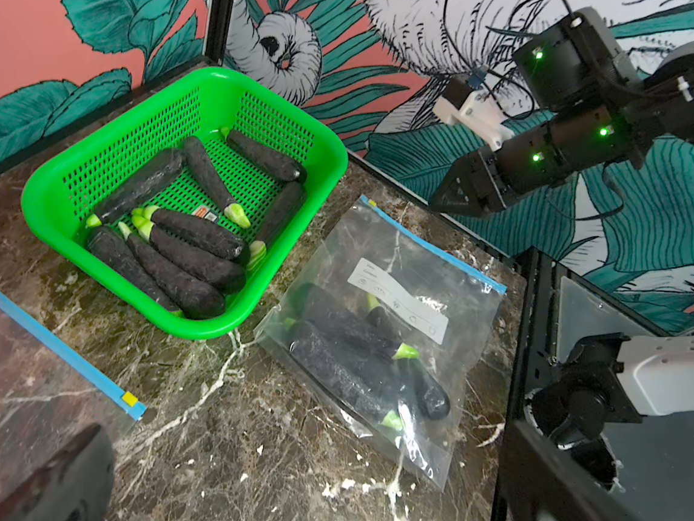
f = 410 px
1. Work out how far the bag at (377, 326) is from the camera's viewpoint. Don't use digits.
Fifty centimetres.
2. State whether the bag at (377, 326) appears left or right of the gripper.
Right.
